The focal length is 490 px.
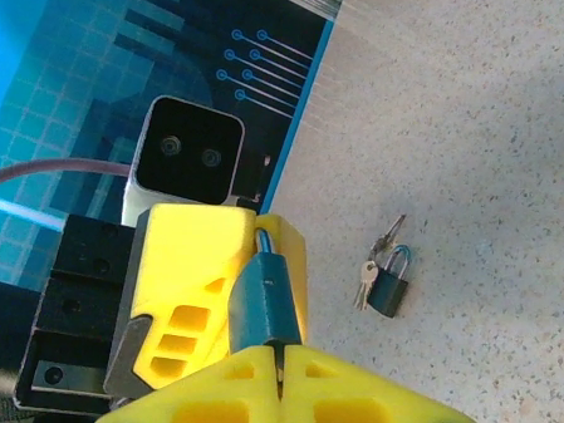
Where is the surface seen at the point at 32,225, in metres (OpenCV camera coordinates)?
(-0.358, 0.020, 0.696)

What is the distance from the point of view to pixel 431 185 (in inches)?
14.56

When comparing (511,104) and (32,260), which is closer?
(511,104)

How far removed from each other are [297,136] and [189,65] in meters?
0.212

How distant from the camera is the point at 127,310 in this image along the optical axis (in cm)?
13.7

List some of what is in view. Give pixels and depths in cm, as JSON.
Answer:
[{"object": "padlock", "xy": [390, 291], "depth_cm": 35.0}]

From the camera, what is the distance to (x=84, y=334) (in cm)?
17.1

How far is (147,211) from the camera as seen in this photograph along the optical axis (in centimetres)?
14.8

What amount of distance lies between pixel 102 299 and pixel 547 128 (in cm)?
25.4

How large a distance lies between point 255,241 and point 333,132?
0.492 metres

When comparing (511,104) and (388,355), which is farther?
(388,355)

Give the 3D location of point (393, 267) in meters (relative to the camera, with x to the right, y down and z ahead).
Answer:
(0.084, 0.042, 0.374)

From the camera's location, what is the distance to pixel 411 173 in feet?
1.310

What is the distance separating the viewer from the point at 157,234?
136 mm

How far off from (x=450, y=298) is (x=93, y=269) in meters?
0.217

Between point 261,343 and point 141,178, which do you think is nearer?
point 261,343

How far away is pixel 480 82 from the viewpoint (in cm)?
35.6

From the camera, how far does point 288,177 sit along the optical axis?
0.702 meters
